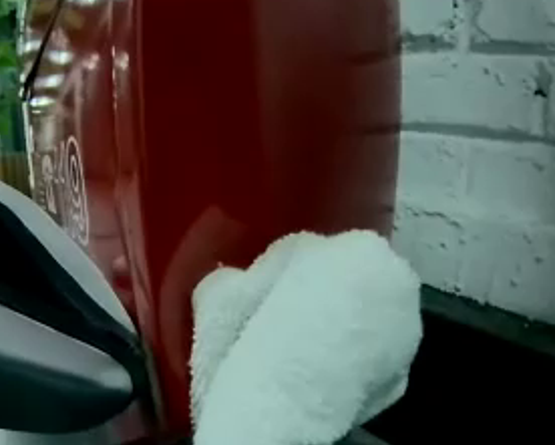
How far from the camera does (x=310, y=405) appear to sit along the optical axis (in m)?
0.08

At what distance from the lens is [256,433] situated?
0.07 metres

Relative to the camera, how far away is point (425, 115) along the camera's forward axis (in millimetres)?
244

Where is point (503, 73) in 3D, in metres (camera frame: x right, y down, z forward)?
(0.169, -0.117, 0.198)

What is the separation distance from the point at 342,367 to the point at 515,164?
21.5cm

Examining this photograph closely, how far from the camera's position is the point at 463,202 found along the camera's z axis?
226 millimetres

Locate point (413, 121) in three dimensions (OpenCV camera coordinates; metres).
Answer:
(0.115, -0.088, 0.251)

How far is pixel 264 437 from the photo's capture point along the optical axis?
7.2cm

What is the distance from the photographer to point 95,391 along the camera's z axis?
0.06 meters

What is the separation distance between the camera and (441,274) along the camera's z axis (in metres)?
0.23

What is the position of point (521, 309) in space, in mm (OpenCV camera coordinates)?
(184, 56, 189)

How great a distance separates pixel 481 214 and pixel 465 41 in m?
0.14

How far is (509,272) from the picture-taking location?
0.649 ft

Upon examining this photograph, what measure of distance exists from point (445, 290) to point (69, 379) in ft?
0.85

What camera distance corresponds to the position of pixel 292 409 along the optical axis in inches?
2.99

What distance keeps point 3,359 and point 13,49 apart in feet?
5.73
